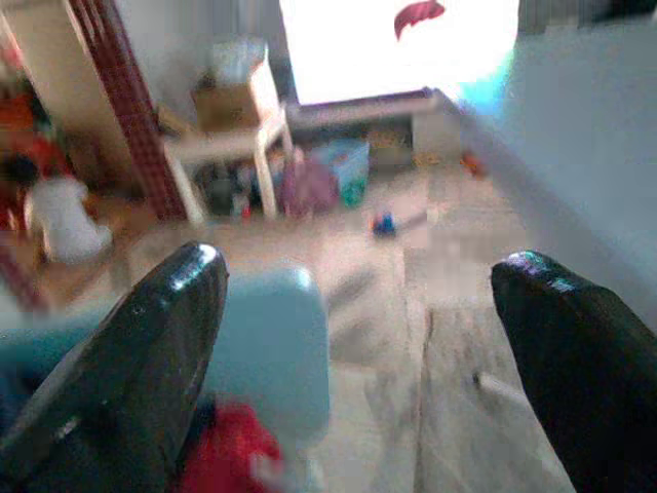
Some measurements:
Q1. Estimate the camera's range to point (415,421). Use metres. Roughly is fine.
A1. 0.91 m

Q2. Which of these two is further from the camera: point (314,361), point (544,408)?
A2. point (314,361)

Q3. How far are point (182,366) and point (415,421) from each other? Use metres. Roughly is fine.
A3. 0.94 m

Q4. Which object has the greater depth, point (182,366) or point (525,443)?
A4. point (525,443)

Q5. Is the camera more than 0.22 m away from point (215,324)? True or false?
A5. false

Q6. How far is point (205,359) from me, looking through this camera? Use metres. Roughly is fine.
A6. 0.09 m

